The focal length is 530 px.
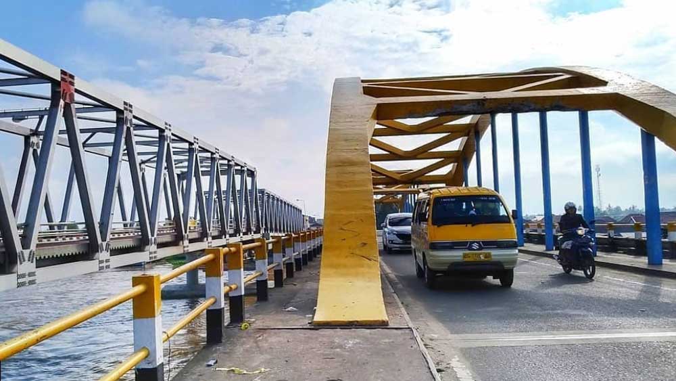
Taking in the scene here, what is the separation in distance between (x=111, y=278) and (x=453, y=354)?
2547 centimetres

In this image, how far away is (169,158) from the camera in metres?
15.6

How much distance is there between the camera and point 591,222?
17125mm

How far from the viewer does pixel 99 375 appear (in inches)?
302

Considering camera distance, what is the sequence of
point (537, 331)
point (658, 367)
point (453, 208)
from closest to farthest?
point (658, 367)
point (537, 331)
point (453, 208)

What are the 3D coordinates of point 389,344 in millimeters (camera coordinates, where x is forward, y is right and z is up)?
(5590, 538, -1617)

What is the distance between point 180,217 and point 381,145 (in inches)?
690

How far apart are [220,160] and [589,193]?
1577 centimetres

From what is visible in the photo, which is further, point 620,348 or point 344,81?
point 344,81

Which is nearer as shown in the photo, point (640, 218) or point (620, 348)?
point (620, 348)

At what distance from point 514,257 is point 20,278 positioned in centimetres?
846

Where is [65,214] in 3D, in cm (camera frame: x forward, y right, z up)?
(1611, -828, -72)

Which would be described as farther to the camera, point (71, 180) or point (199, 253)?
point (199, 253)

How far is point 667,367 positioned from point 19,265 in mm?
7965

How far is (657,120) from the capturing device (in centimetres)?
1338

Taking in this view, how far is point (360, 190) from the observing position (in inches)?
426

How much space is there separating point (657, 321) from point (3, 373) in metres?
9.62

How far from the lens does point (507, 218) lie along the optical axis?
10781 mm

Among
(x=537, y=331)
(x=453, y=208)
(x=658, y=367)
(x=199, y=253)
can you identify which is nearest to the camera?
(x=658, y=367)

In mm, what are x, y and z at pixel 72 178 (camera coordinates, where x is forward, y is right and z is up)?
(16328, -8167, 375)

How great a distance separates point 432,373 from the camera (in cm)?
451

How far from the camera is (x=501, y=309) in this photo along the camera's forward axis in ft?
27.3

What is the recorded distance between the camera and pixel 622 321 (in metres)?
7.07
